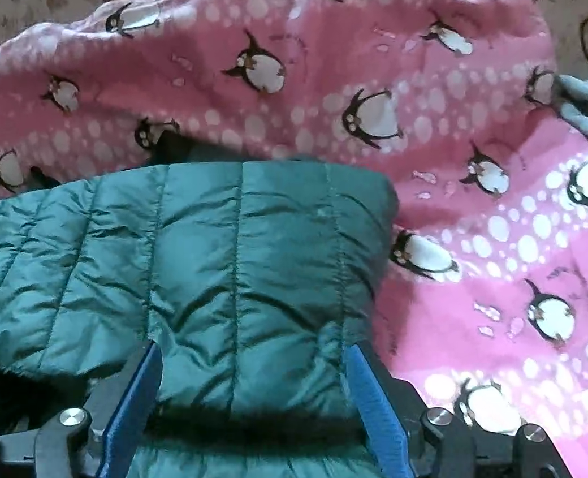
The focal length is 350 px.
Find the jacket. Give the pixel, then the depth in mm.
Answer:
(155, 264), 173 mm
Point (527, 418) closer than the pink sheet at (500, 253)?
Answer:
yes
